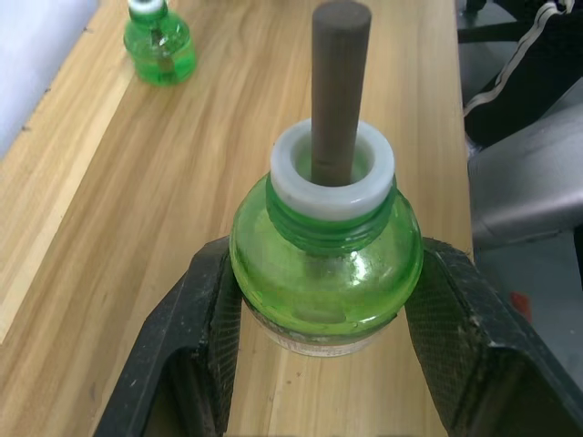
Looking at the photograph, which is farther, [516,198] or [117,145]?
[516,198]

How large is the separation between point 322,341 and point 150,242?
0.149 meters

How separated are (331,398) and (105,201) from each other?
0.161m

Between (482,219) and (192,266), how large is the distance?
329 millimetres

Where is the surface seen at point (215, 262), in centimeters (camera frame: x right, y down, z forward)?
(-1.6, 1.0, 7.6)

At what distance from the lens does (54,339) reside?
0.170 meters

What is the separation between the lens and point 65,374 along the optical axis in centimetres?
16.3

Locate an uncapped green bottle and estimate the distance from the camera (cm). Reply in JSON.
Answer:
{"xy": [326, 272], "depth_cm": 6.7}

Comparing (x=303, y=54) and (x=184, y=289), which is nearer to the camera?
(x=184, y=289)

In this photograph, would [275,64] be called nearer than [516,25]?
Yes

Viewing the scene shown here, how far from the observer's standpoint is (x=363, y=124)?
0.069 metres

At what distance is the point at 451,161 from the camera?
225 mm

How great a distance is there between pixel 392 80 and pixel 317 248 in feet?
0.747

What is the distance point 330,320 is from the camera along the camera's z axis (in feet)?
0.223

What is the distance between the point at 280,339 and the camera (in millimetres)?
77

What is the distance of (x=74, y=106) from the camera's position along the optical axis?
243mm

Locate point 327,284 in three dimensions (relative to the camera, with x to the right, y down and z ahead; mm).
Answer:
(7, 13, 67)

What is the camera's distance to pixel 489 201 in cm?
32.8
